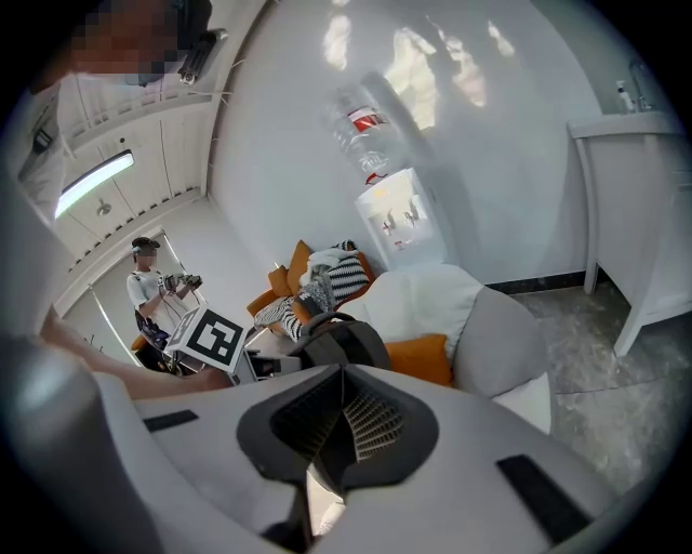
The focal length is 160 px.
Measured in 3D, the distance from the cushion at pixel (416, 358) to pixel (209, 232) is 340 cm.
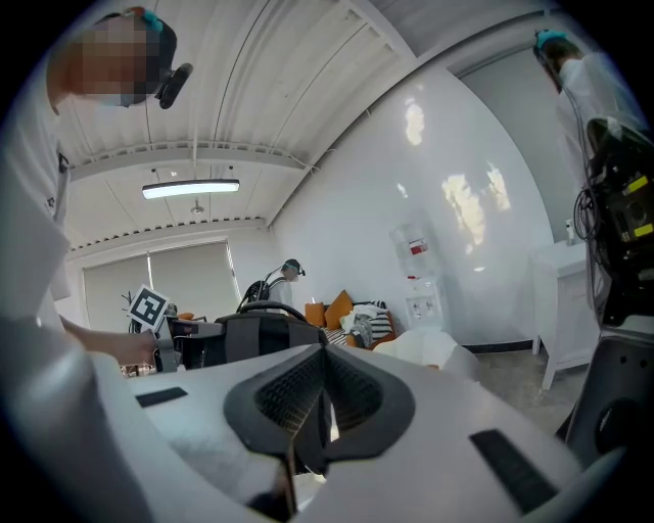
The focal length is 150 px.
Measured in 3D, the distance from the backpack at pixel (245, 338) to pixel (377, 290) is 162 cm.
